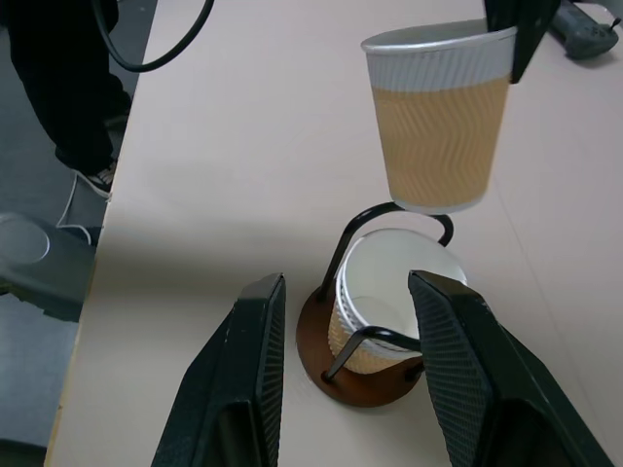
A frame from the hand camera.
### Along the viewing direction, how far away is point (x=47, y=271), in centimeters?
37.0 cm

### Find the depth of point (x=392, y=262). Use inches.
8.7 in

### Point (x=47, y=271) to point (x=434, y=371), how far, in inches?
15.8 in

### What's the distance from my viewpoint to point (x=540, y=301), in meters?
0.353 m

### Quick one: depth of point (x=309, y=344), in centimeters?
29.7 cm

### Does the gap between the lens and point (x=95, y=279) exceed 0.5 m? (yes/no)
no

